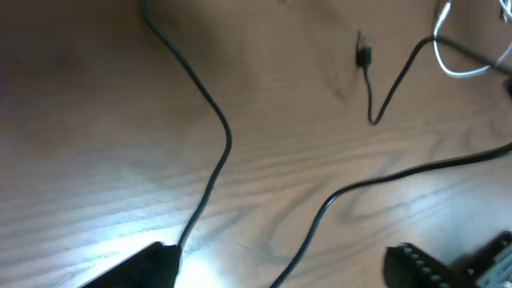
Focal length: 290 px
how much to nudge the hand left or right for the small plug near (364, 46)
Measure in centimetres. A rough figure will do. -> right 8 centimeters
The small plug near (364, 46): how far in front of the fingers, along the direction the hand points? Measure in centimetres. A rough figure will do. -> ~24 centimeters
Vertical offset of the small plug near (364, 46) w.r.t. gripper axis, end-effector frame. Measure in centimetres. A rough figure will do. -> up 5 centimeters
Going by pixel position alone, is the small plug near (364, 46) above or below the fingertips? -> above
